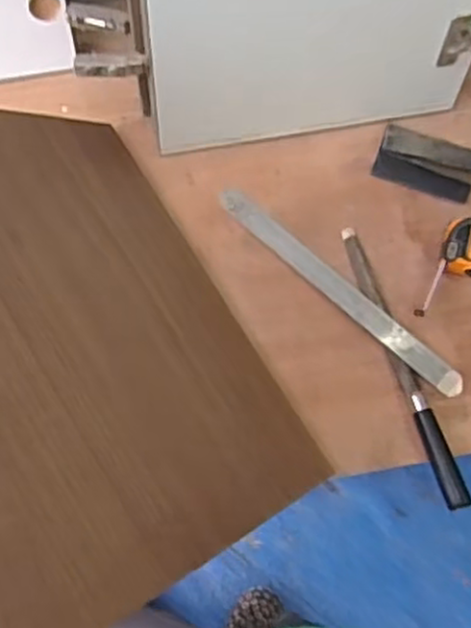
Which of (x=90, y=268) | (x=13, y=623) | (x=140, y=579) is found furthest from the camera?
(x=90, y=268)

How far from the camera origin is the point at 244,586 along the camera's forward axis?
1.267 metres

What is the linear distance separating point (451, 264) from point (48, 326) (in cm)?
44.9

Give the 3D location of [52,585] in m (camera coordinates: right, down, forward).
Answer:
(-0.118, 0.175, 0.425)

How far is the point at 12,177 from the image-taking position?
25.18 inches

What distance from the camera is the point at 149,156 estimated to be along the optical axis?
0.840 m

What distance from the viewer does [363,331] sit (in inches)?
30.69

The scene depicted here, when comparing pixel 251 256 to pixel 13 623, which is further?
pixel 251 256

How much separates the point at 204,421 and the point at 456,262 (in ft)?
1.125

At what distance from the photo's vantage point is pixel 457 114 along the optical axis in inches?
34.21

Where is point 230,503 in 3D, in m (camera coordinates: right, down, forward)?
(-0.005, 0.160, 0.577)

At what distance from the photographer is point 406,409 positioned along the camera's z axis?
75.6 centimetres

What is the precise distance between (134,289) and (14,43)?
0.357 meters

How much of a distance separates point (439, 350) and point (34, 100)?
0.553 metres

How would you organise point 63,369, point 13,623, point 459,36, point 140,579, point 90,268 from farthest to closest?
point 459,36, point 90,268, point 63,369, point 140,579, point 13,623

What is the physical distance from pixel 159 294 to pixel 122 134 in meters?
0.259

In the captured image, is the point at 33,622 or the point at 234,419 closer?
the point at 33,622

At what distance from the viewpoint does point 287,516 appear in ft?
4.264

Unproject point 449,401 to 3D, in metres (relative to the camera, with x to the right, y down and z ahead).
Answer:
(0.225, 0.096, 0.760)

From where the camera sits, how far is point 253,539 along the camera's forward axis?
1288mm

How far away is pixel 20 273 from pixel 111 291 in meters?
0.092

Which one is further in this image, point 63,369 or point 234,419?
point 234,419

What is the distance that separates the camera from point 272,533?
129.3 centimetres
